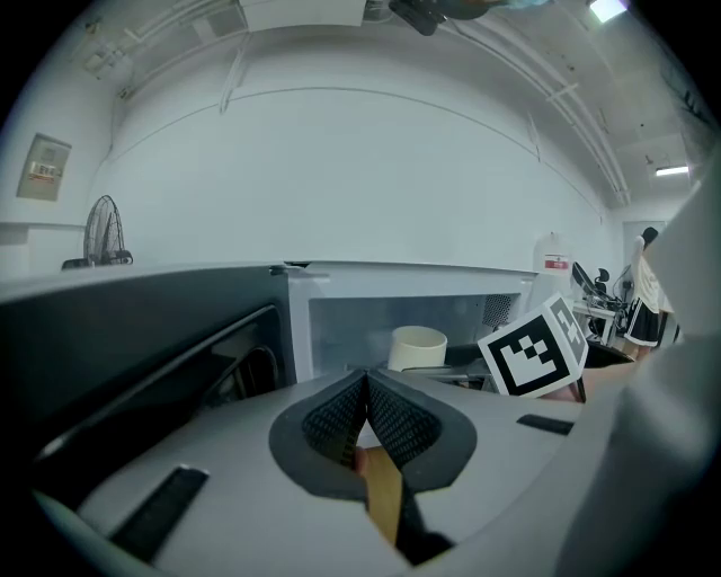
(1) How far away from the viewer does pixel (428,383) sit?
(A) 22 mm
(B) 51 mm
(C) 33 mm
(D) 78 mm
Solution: (D) 78 mm
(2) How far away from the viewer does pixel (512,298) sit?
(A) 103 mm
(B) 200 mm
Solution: (B) 200 mm
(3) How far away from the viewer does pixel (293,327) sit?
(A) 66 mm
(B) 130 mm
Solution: (B) 130 mm
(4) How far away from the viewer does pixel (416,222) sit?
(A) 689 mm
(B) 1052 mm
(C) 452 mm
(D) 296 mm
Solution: (D) 296 mm
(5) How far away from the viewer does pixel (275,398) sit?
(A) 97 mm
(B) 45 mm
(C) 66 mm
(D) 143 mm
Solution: (C) 66 mm
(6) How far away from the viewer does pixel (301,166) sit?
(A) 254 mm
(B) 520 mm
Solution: (A) 254 mm
